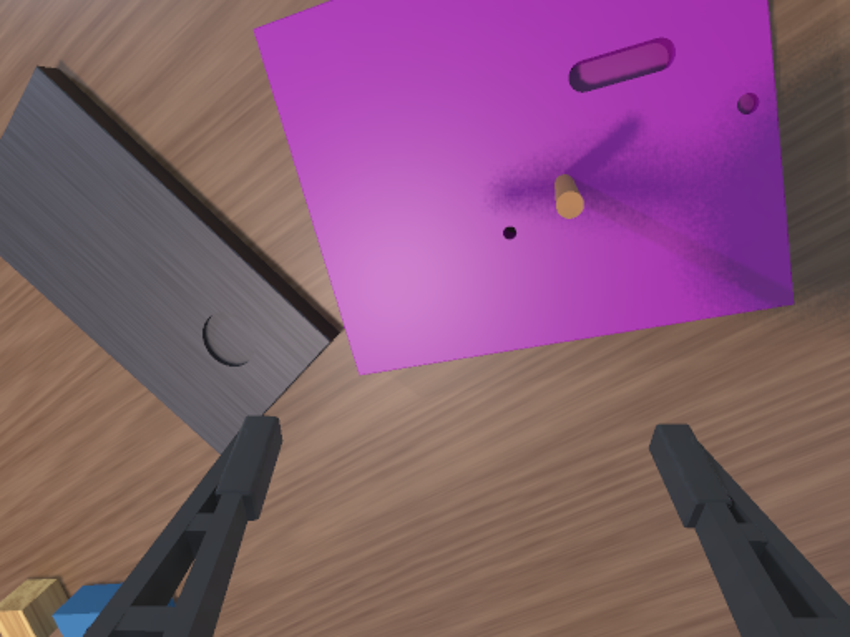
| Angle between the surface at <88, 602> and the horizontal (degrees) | 90 degrees |
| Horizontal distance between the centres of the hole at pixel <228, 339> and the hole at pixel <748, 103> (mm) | 241 millimetres |
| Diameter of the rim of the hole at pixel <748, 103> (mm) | 7 millimetres |
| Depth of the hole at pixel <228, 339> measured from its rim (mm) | 3 millimetres |
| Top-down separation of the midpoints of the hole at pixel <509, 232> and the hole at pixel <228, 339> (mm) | 148 millimetres |
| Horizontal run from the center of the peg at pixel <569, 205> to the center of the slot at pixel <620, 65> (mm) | 45 millimetres |
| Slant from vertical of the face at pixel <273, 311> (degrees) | 90 degrees |
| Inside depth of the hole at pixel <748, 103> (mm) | 6 millimetres |
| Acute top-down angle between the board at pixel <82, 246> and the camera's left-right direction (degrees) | 42 degrees |
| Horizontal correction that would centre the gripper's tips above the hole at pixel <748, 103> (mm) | 107 millimetres |
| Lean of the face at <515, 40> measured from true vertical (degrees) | 90 degrees |
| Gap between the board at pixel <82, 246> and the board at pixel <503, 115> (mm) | 11 millimetres |
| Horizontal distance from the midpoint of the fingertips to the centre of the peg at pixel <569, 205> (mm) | 47 millimetres |
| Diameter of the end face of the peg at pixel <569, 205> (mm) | 7 millimetres |
